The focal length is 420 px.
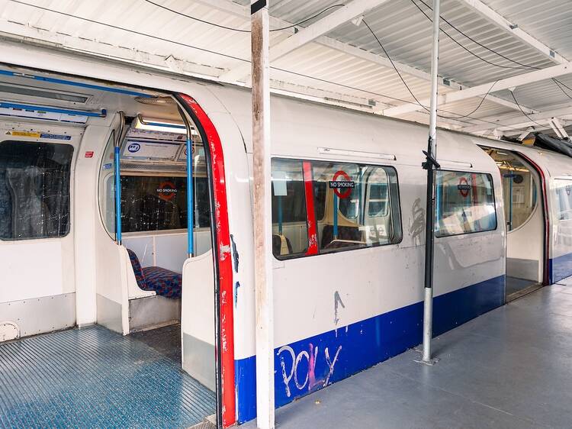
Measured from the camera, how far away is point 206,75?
6906mm

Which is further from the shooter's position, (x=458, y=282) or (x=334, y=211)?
(x=458, y=282)

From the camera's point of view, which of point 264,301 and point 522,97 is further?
point 522,97

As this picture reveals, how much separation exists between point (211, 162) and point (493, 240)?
164 inches

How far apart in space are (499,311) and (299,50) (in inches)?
178

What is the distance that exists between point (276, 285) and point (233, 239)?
461mm

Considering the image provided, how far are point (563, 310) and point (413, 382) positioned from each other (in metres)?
3.37

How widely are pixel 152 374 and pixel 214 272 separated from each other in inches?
54.1

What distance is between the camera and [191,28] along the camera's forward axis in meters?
5.22

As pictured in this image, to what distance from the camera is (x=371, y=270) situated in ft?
11.8

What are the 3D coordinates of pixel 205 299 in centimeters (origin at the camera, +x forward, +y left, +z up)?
(311, 60, -63)

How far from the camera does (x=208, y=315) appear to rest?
10.2 ft

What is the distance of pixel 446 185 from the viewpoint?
184 inches

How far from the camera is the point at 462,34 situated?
5.38m

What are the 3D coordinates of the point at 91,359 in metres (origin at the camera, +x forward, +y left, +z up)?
(3.73, 1.73, -1.29)

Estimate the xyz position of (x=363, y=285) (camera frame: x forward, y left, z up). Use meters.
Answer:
(3.51, -0.65, -0.59)

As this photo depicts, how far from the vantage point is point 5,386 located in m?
3.22

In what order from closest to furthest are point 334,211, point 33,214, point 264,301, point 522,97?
1. point 264,301
2. point 334,211
3. point 33,214
4. point 522,97

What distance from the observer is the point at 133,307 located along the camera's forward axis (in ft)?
14.4

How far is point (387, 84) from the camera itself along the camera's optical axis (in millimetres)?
7789

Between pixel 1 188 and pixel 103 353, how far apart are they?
190 centimetres

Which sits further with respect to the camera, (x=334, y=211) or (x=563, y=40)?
(x=563, y=40)

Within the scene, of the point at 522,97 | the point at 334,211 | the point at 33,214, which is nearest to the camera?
the point at 334,211
